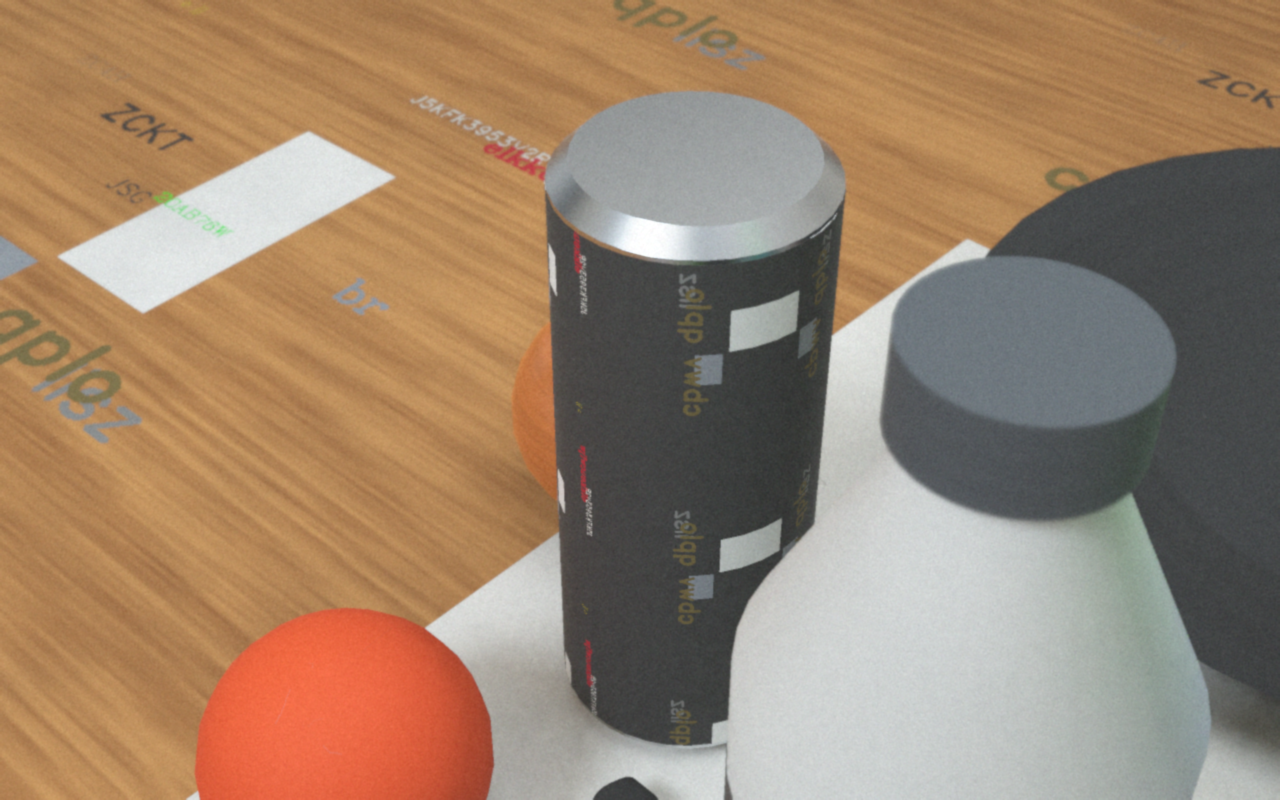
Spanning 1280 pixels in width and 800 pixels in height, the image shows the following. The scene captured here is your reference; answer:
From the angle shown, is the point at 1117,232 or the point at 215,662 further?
the point at 1117,232

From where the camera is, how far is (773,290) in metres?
0.28

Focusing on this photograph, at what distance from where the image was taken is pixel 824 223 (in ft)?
0.93

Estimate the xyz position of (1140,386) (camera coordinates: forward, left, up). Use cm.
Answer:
(17.2, -5.2, 0.1)

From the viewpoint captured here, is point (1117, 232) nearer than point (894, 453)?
No

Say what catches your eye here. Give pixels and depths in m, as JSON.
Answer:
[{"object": "can", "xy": [684, 389], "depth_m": 0.291}]

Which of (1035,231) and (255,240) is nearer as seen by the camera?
(1035,231)

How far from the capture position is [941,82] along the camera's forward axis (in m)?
0.59

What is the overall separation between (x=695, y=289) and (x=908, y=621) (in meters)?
0.10

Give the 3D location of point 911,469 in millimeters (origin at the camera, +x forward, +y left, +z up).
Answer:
(180, -29, -7)

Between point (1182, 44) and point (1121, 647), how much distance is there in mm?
475

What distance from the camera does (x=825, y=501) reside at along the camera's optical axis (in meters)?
0.42

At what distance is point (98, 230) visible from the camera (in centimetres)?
51.7

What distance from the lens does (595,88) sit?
585mm

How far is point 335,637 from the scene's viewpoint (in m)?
0.31

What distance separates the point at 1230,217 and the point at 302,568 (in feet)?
0.95

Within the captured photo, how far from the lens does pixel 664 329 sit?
0.28 metres
